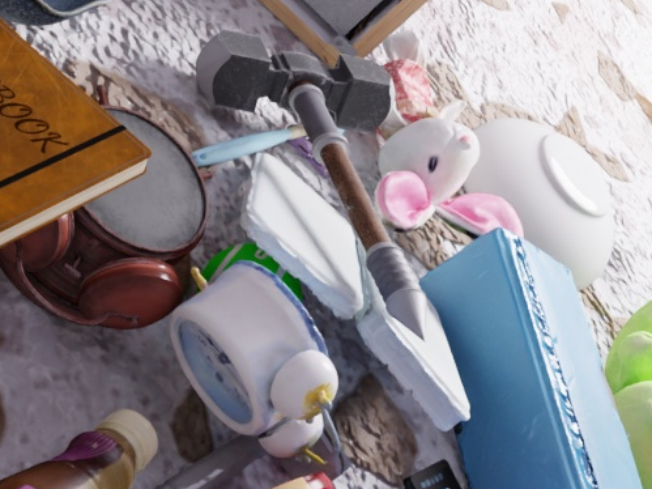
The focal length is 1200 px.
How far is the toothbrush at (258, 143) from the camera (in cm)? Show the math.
Edges: (191, 157), (339, 129)
Real size across the view ≈ 11.0 cm
Size in the image = √((339 − 191)² + (157 − 129)²) = 151 px
Depth = focal length × real size / size in the image = 1200 × 11.0 / 151 = 87.4 cm
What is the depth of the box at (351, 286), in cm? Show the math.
Edges: (249, 177), (469, 404)
Real size across the view ≈ 20.6 cm
Size in the image = √((469 − 249)² + (404 − 177)²) = 316 px
Depth = focal length × real size / size in the image = 1200 × 20.6 / 316 = 78.2 cm
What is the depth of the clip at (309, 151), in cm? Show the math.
Edges: (287, 127), (323, 176)
Real size across the view ≈ 4.7 cm
Size in the image = √((323 − 287)² + (176 − 127)²) = 61 px
Depth = focal length × real size / size in the image = 1200 × 4.7 / 61 = 92.5 cm
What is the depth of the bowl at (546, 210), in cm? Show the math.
Edges: (475, 129), (612, 251)
Real size across the view ≈ 16.6 cm
Size in the image = √((612 − 475)² + (251 − 129)²) = 183 px
Depth = focal length × real size / size in the image = 1200 × 16.6 / 183 = 108.9 cm
